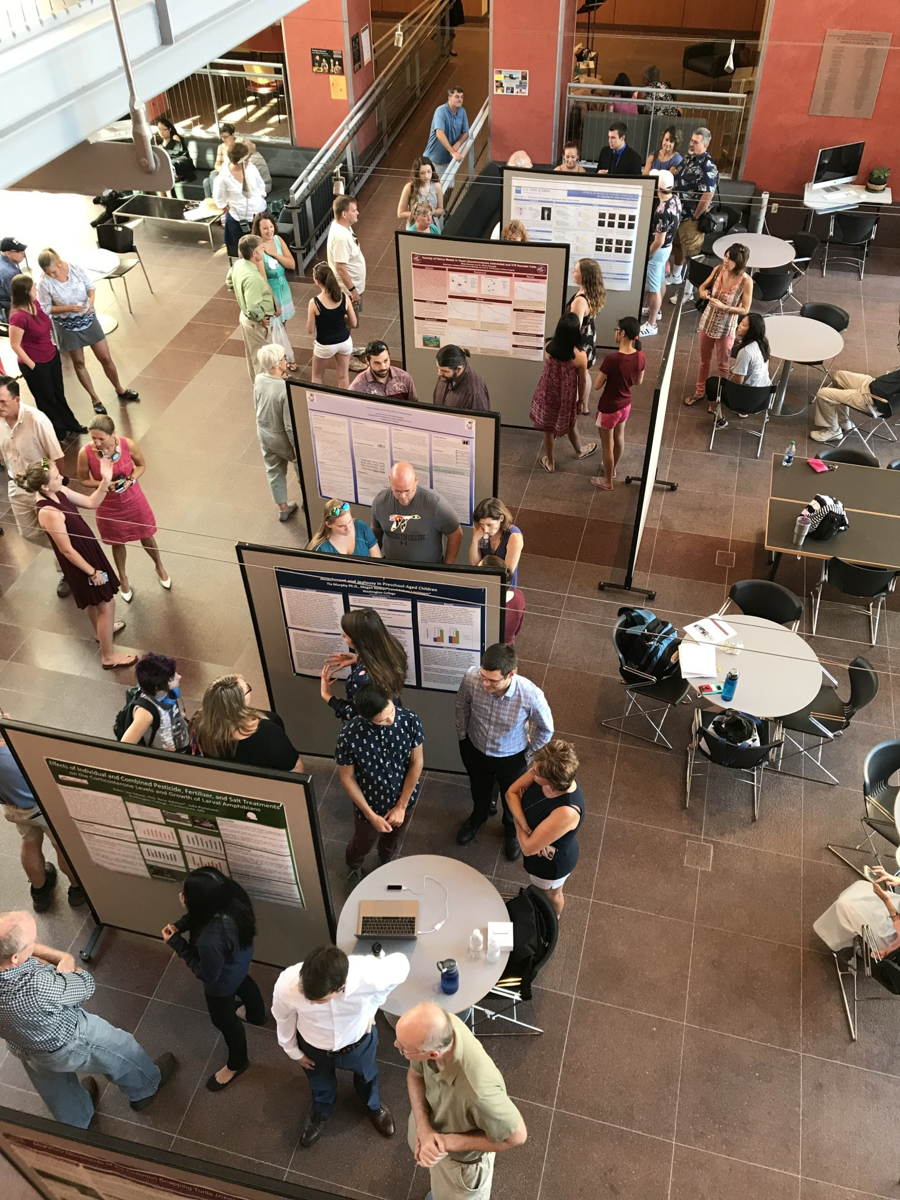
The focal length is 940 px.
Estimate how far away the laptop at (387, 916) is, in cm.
405.5
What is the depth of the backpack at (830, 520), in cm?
615.6
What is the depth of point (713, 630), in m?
5.570
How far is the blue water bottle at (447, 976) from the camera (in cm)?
382.2
